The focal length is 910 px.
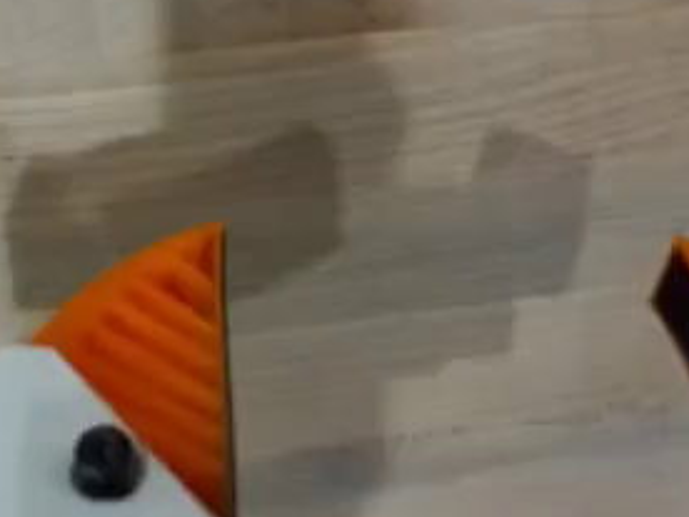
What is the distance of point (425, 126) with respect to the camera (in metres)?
0.277

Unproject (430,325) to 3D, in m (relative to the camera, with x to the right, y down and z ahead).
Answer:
(0.027, 0.021, 0.293)

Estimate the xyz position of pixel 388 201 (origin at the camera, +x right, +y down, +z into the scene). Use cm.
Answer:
(1.3, -1.7, 27.9)

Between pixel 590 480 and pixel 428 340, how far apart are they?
0.083 metres

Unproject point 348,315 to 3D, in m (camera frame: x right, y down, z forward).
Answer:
(0.001, 0.018, 0.281)

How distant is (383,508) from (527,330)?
0.075 metres

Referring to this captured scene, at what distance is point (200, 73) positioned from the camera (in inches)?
10.07

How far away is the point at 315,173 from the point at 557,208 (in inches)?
3.07

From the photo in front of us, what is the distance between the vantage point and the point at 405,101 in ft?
0.900

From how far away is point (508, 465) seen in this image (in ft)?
1.034

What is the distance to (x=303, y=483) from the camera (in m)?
0.295

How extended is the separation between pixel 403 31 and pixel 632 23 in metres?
0.072

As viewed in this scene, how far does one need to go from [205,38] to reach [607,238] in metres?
0.141

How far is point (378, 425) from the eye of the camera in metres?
0.298

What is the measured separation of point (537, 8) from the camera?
0.922 feet

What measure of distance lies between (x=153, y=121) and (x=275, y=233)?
0.049m

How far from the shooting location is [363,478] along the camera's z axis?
0.301 metres

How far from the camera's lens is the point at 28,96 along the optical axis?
242 millimetres
